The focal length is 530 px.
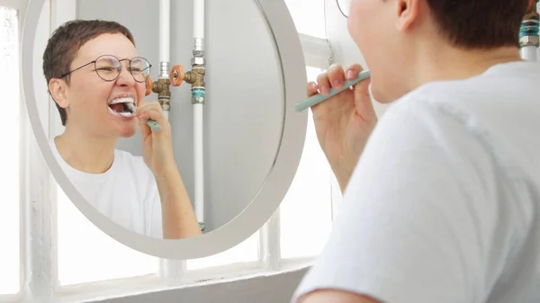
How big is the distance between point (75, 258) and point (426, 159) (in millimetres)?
702

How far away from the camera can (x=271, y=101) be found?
924mm

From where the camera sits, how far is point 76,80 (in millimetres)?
710

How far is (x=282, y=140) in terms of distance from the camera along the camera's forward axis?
3.06ft

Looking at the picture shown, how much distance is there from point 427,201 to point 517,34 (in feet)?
0.86

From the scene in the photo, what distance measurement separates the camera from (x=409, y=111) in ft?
1.03

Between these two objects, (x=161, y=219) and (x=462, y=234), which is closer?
(x=462, y=234)

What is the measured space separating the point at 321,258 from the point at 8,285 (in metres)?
0.64

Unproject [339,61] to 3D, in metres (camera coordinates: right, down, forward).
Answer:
(0.18, -0.24, 1.39)

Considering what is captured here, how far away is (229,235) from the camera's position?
87 centimetres

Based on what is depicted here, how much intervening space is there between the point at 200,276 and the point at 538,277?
2.64 feet

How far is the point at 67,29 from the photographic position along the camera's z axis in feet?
2.32

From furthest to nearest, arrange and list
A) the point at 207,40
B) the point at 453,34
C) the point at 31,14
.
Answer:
the point at 207,40 > the point at 31,14 > the point at 453,34

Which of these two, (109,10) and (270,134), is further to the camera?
(270,134)

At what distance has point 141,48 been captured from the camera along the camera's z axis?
76 centimetres

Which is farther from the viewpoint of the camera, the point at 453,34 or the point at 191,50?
the point at 191,50

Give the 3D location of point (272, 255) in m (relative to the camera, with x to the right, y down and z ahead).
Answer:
(0.01, 0.24, 1.22)

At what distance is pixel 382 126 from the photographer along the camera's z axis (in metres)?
0.32

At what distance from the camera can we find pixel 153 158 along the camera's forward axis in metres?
0.77

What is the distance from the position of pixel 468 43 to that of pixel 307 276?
0.83 ft

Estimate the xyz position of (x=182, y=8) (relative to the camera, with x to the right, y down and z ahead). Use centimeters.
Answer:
(-13, -22, 80)

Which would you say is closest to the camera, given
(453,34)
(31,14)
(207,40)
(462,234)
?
(462,234)

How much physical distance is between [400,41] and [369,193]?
0.26m
